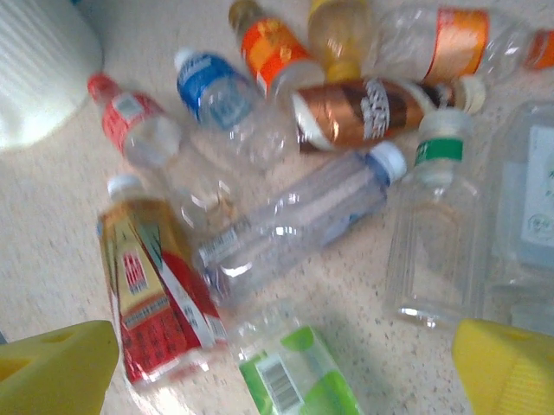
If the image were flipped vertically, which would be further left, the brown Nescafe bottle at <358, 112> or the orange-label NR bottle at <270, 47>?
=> The orange-label NR bottle.
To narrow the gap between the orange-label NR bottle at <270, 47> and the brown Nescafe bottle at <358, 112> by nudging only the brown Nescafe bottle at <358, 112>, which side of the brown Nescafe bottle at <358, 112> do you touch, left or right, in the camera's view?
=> Right.
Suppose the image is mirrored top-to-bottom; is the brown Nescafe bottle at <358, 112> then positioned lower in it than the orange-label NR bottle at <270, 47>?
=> No.
